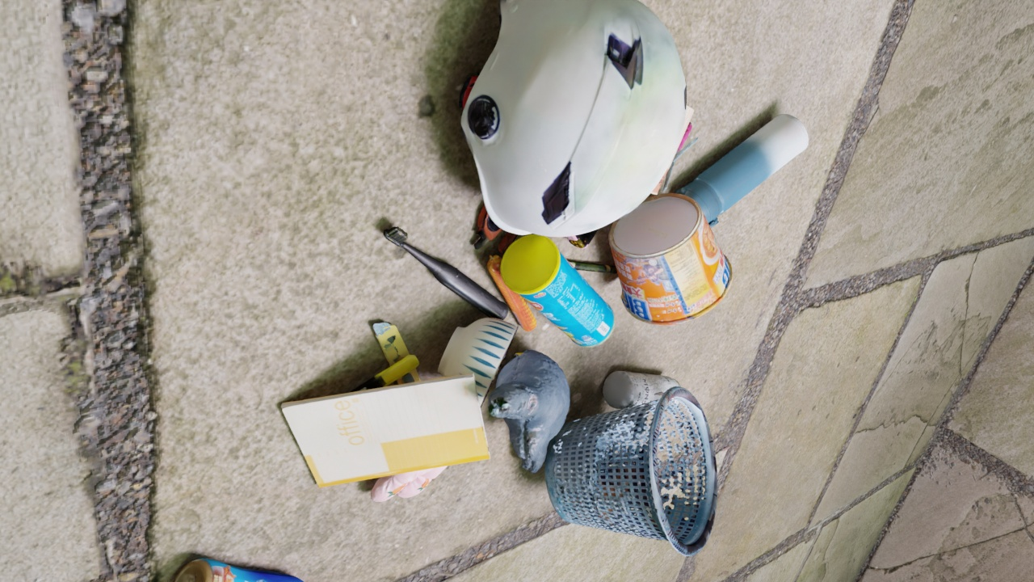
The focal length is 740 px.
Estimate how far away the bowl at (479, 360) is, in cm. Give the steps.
Opposite edges: (515, 326), (478, 401)
Real size parallel to the image plane ≈ 9.9 cm
Size in the image = √((515 - 478)² + (401 - 326)²) = 84 px
Depth = focal length · real size / size in the image = 740 · 9.9 / 84 = 87.2 cm
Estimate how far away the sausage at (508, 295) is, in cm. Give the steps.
Opposite edges: (489, 256), (533, 329)
Real size parallel to the image plane ≈ 10.4 cm
Size in the image = √((533 - 489)² + (329 - 256)²) = 85 px
Depth = focal length · real size / size in the image = 740 · 10.4 / 85 = 90.5 cm
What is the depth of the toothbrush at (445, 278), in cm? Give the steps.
Opposite edges: (384, 230), (506, 316)
Real size parallel to the image plane ≈ 16.6 cm
Size in the image = √((506 - 384)² + (316 - 230)²) = 149 px
Depth = focal length · real size / size in the image = 740 · 16.6 / 149 = 82.4 cm
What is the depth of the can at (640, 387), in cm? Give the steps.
Opposite edges: (603, 398), (677, 381)
Real size parallel to the image plane ≈ 12.1 cm
Size in the image = √((677 - 603)² + (398 - 381)²) = 76 px
Depth = focal length · real size / size in the image = 740 · 12.1 / 76 = 117.8 cm
